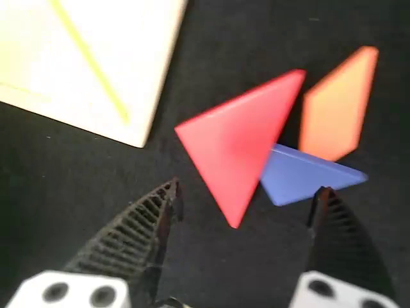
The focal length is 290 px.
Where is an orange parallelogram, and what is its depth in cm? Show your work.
Location: (336, 106)
Edge pixels: (322, 158), (344, 60)
Span in pixels = sqrt((344 - 322)^2 + (158 - 60)^2) = 100 px
Real span ≈ 5.1 cm
Distance from the camera = focal length * real span / span in pixels = 290 * 5.1 / 100 = 14.8 cm
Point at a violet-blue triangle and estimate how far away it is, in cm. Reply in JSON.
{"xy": [308, 179], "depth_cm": 15.7}
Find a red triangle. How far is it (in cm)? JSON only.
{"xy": [240, 144], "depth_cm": 15.2}
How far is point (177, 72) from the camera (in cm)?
14.5
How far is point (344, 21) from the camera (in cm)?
13.3
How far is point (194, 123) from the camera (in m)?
0.151
